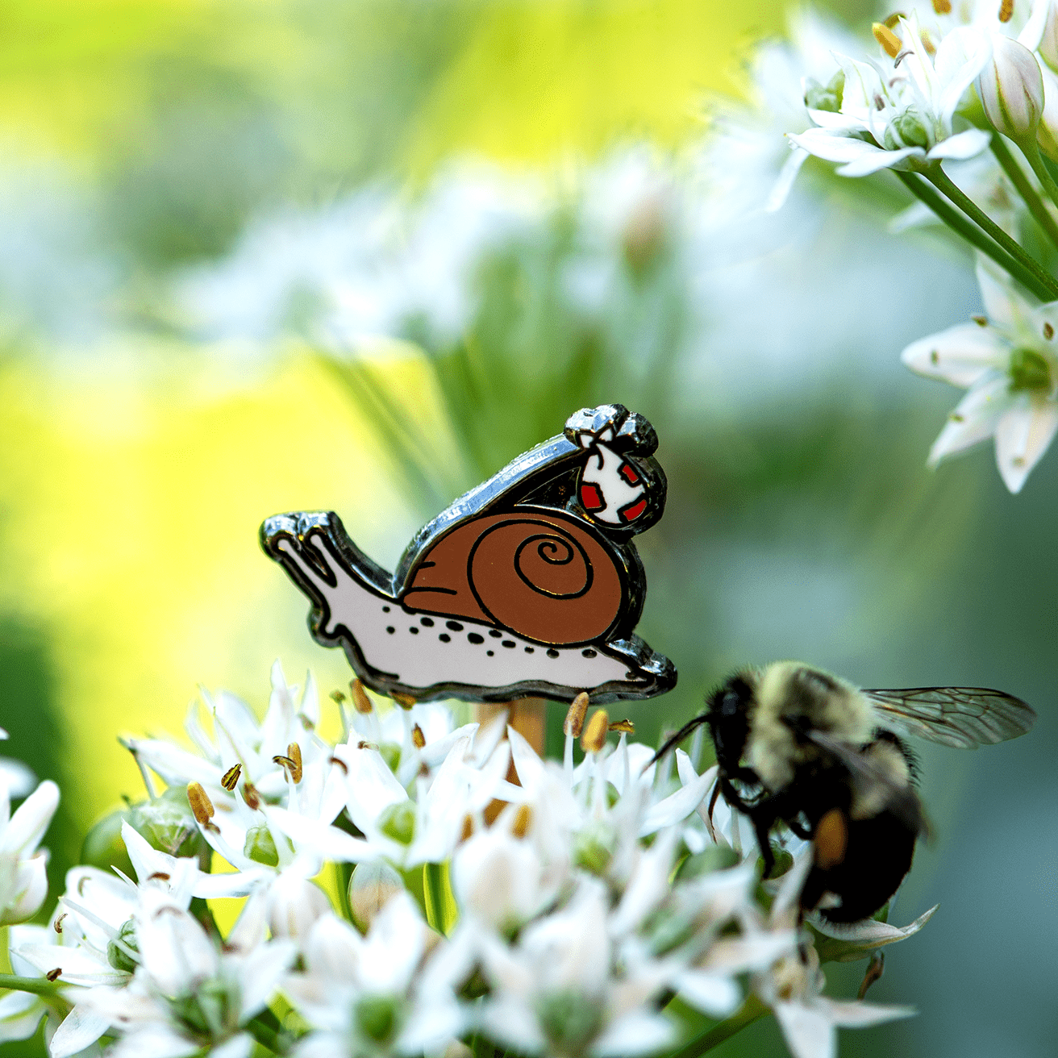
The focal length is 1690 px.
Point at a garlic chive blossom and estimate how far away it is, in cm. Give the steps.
Location: (898, 104)
Edges: (810, 152), (989, 53)
Apparent span = sqrt((989 - 810)^2 + (152 - 53)^2) = 205 px
Actual span: about 1.3 cm
Depth = focal length * actual span / apparent span = 1690 * 1.3 / 205 = 10.7 cm
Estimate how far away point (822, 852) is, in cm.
9.0
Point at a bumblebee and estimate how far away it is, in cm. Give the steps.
Location: (839, 769)
Edges: (658, 756), (1033, 722)
Apparent span = sqrt((1033 - 658)^2 + (756 - 722)^2) = 377 px
Actual span: about 2.1 cm
Depth = focal length * actual span / apparent span = 1690 * 2.1 / 377 = 9.4 cm
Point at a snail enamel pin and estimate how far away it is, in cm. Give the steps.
Location: (501, 579)
Edges: (311, 630), (660, 515)
Apparent span = sqrt((660 - 311)^2 + (630 - 515)^2) = 367 px
Actual span: about 2.2 cm
Depth = focal length * actual span / apparent span = 1690 * 2.2 / 367 = 10.1 cm
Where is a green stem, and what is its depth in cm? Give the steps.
Location: (968, 231)
Edges: (894, 169), (1047, 297)
Apparent span = sqrt((1047 - 894)^2 + (297 - 169)^2) = 199 px
Actual span: about 1.2 cm
Depth = focal length * actual span / apparent span = 1690 * 1.2 / 199 = 10.2 cm
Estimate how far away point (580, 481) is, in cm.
9.7
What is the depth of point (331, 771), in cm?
9.6
